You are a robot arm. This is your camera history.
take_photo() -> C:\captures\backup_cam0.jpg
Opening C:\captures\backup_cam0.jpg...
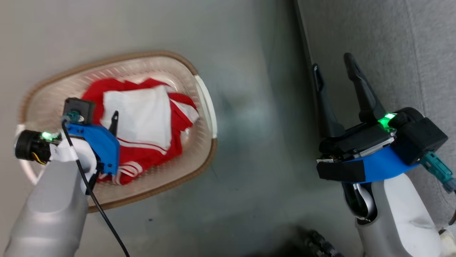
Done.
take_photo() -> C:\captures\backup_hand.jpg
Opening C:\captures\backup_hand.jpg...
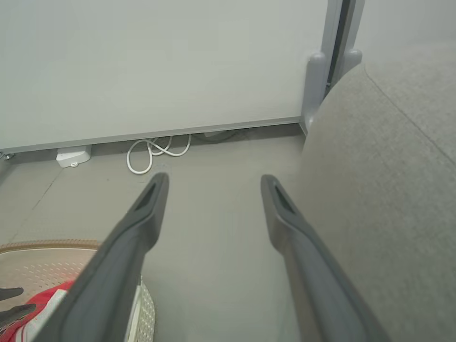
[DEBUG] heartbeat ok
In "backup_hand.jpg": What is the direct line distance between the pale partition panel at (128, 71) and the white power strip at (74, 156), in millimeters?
350 mm
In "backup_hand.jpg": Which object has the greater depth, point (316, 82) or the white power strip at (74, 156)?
The white power strip at (74, 156)
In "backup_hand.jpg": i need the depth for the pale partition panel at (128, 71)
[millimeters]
523 mm
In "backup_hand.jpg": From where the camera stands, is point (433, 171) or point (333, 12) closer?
Point (433, 171)
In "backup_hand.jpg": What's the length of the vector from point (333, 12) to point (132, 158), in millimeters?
623 mm
